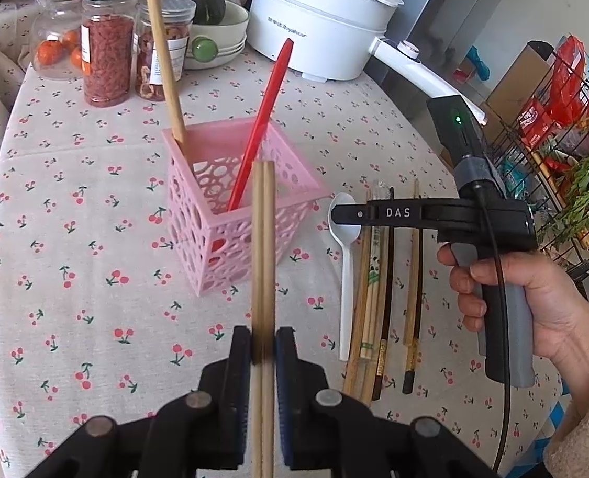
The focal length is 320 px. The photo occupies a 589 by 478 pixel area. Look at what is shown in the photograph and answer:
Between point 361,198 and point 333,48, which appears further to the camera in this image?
point 333,48

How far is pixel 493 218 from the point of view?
0.579 feet

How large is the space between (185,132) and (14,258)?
173 millimetres

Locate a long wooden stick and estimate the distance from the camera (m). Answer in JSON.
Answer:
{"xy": [160, 32], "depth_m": 0.127}

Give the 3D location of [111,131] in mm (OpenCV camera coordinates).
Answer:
(-185, -115, 280)

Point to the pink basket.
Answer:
[198,220]

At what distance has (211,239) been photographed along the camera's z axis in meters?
0.165

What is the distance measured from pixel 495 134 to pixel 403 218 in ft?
3.489

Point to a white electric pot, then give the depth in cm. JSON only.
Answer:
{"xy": [318, 21], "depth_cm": 37.2}

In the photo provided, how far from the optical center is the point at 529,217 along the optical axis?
16.2 cm

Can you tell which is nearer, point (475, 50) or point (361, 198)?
point (361, 198)

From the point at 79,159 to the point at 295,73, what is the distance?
13.85 inches

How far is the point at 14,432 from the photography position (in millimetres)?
119

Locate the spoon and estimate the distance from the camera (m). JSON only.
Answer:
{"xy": [347, 267], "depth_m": 0.289}

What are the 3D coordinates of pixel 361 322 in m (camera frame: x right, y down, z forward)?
(0.056, 0.068, 0.254)

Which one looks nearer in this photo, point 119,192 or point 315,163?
point 119,192

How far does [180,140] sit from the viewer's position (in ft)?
0.564

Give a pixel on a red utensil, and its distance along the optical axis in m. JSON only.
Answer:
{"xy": [263, 111], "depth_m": 0.198}

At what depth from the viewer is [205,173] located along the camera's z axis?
0.718 feet

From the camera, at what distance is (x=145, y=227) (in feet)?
0.792

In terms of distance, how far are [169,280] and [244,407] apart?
6.78 inches

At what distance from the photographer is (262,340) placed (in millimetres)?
117
